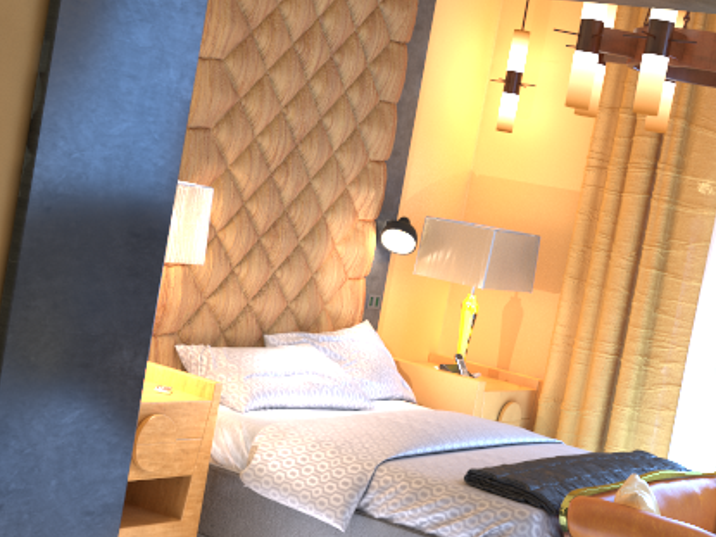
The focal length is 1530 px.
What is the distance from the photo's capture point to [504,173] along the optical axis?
27.0 ft

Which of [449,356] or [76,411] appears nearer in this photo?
[76,411]

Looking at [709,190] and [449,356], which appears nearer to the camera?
[709,190]

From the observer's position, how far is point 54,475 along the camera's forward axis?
14.7 feet

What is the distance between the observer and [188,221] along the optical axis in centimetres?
573

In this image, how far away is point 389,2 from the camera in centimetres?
735

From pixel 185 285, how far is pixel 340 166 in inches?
45.7

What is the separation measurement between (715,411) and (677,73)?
217cm

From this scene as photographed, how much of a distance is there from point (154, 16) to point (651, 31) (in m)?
1.73

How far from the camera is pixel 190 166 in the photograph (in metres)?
6.41

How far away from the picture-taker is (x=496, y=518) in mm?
5367

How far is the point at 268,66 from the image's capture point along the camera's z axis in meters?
6.73

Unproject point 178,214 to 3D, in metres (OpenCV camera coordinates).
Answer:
(-0.66, -0.20, 5.68)

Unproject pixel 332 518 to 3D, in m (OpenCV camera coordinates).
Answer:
(-0.10, 0.92, 5.64)

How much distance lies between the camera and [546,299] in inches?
317

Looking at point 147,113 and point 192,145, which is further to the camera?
point 192,145

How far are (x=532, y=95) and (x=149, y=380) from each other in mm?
3074

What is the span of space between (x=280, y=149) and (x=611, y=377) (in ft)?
6.85

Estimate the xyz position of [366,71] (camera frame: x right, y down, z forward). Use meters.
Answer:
(0.04, -0.94, 7.32)

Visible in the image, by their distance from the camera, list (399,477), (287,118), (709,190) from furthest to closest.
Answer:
1. (709,190)
2. (287,118)
3. (399,477)

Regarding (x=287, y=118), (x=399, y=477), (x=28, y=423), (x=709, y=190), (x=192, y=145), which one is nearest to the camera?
(x=28, y=423)

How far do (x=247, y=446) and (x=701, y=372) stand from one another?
2502 millimetres

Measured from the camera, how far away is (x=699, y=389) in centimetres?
738
